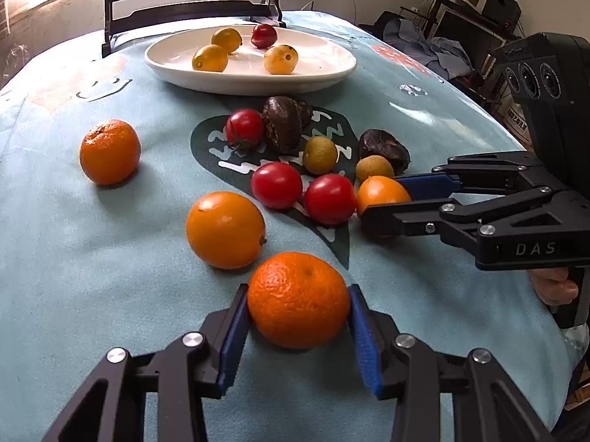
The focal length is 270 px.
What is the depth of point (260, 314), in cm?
9.7
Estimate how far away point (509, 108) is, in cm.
97.3
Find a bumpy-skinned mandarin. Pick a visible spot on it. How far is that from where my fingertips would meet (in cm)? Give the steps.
Where the fingertips would meet: at (297, 291), depth: about 13.1 cm
Bumpy-skinned mandarin: at (298, 299), depth: about 9.5 cm
Forward = object depth - fingertip depth = 9.5 - 13.1 = -3.6 cm
Right of the fingertips: about 0.0 cm
Down from the fingertips: about -0.6 cm
Total distance = sqrt(forward^2 + right^2 + down^2) = sqrt((-3.6)^2 + 0.0^2 + (-0.6)^2) = 3.6 cm
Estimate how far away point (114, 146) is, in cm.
13.1
